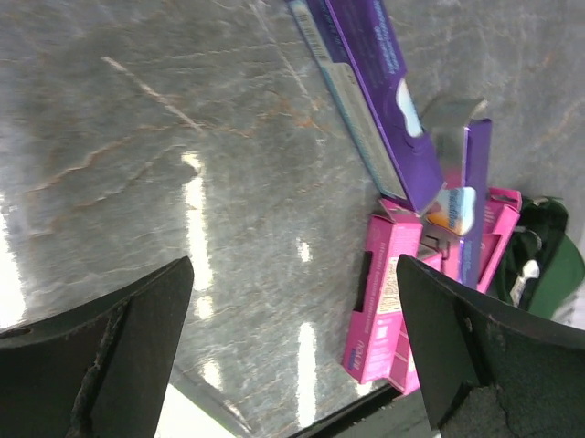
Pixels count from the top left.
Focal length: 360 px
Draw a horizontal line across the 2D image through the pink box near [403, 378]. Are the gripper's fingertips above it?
yes
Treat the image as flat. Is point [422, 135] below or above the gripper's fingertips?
above
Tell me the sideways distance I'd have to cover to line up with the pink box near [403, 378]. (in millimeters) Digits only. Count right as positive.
+115
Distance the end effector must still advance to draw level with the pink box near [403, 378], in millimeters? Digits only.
31
